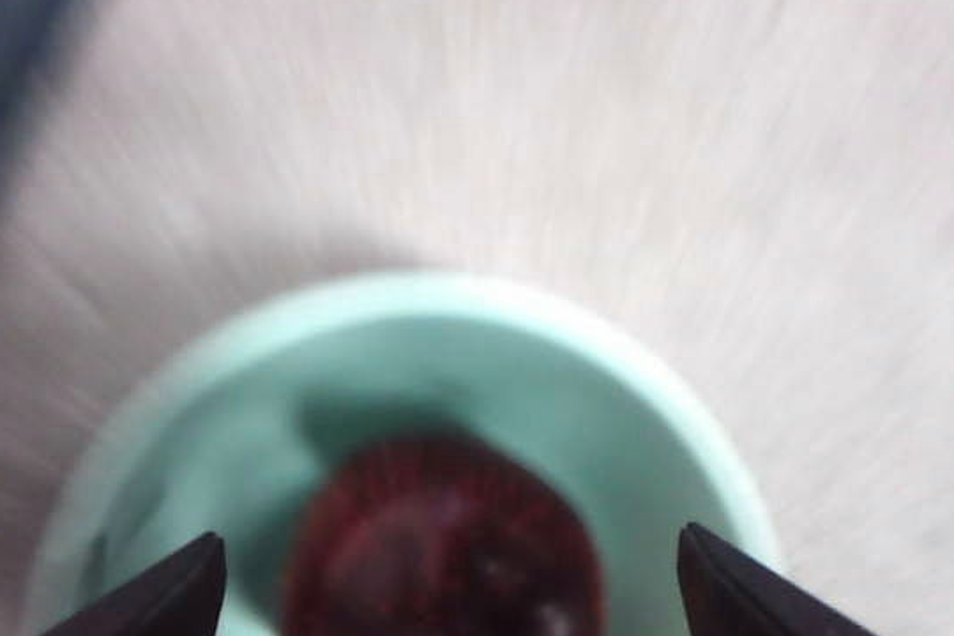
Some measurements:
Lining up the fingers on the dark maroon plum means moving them 0.3 cm to the left and 1.7 cm down.
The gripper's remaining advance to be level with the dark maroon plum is 0.5 cm.
